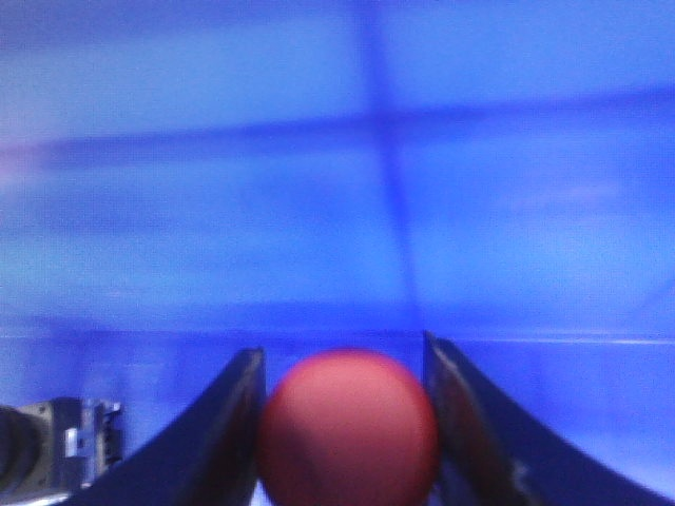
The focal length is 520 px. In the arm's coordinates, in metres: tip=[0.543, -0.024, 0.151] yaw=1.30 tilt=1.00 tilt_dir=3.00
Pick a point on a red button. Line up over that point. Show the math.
Red button: at (349, 427)
Spot straight below the gripper: (344, 382)
Gap right in the picture ≈ 0.004 m
Gap up in the picture ≈ -0.014 m
Picture right, in the arm's axes = (cos(yaw), sin(yaw)) = (cos(1.30), sin(1.30)) = (0.267, 0.964)
Picture up, in the arm's axes = (-sin(yaw), cos(yaw)) = (-0.964, 0.267)
Move = gap right × picture right + gap up × picture up = 0.004 × (0.267, 0.964) + (-0.014) × (-0.964, 0.267) = (0.015, 0.000) m
Target = tip + move = (0.543, -0.024) + (0.015, 0.000) = (0.558, -0.024) m
Distance to move = √(0.015² + 0.000²) = 0.015 m
Lined up before moving (within 0.02 m)? 0.015 < 0.02, so yes
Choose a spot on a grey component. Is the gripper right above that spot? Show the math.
Grey component: at (52, 442)
Spot straight below the gripper: (344, 382)
Gap right in the picture ≈ -0.090 m
Gap up in the picture ≈ 0.001 m
Picture right, in the arm's axes = (cos(yaw), sin(yaw)) = (cos(1.30), sin(1.30)) = (0.267, 0.964)
Picture up, in the arm's axes = (-sin(yaw), cos(yaw)) = (-0.964, 0.267)
Move = gap right × picture right + gap up × picture up = -0.090 × (0.267, 0.964) + 0.001 × (-0.964, 0.267) = (-0.025, -0.086) m
Target = tip + move = (0.543, -0.024) + (-0.025, -0.086) = (0.518, -0.110) m
Distance to move = √((-0.025)² + (-0.086)²) = 0.090 m
Lined up (within 0.02 m)? 0.090 ≥ 0.02, so no
